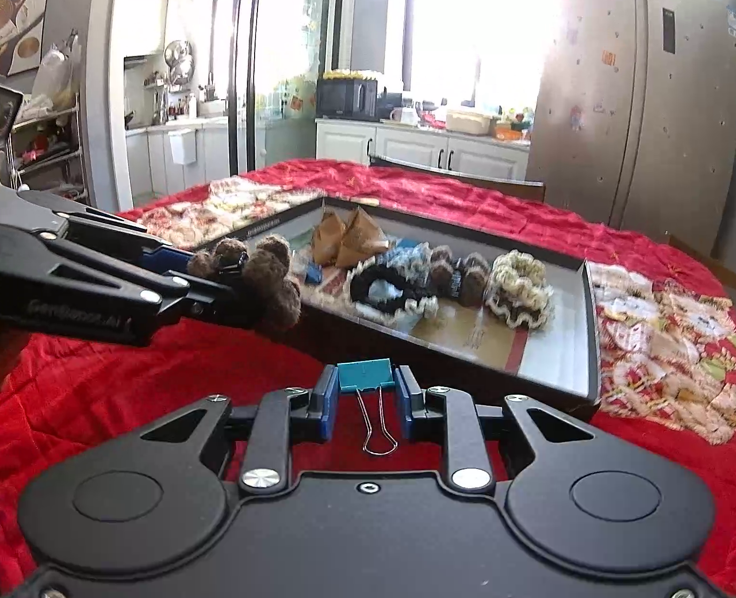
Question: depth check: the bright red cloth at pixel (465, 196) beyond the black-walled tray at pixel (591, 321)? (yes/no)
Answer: yes

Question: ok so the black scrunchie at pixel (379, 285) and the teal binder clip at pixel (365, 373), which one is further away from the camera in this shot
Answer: the black scrunchie

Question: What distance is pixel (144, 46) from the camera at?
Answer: 2.542 metres

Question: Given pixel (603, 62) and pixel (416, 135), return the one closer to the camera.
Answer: pixel (603, 62)

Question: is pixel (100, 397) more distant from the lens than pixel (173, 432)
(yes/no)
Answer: yes

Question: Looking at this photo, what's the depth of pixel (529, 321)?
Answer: 0.259 metres

